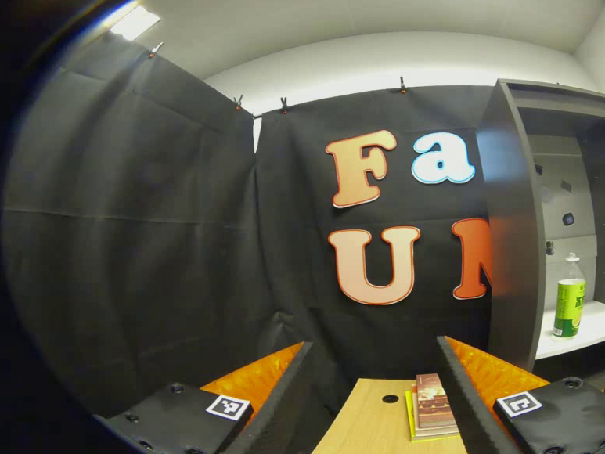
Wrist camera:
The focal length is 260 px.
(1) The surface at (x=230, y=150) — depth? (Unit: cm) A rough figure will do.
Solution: ~98 centimeters
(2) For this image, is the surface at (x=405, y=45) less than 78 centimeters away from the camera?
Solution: nope
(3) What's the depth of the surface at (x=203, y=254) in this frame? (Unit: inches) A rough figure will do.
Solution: ~30 inches
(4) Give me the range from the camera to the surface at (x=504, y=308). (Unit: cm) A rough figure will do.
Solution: ~46 centimeters
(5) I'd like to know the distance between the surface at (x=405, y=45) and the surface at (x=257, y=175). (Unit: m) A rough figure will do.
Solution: ~1.65 meters
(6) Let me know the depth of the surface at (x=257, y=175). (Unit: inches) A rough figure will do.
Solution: ~44 inches
